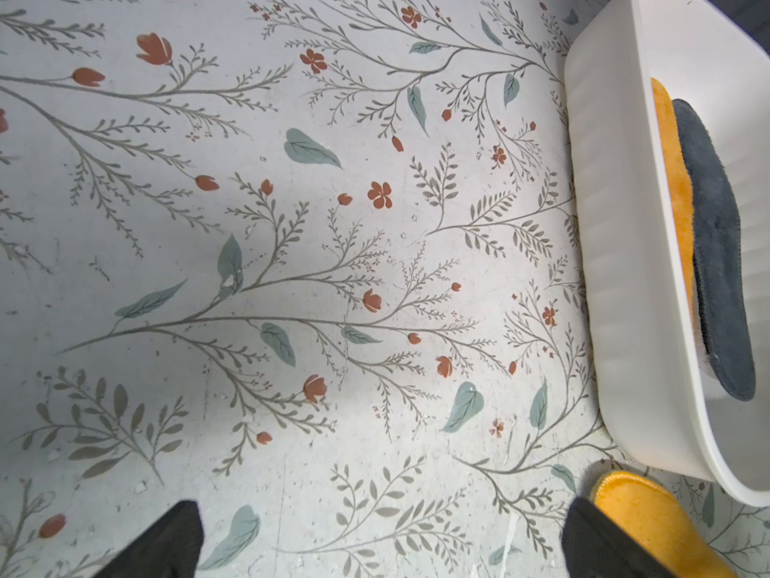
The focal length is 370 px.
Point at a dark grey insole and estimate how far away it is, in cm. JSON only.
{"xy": [715, 221], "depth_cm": 31.9}
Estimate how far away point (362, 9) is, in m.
0.239
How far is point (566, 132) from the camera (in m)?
0.311
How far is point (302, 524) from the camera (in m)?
0.167
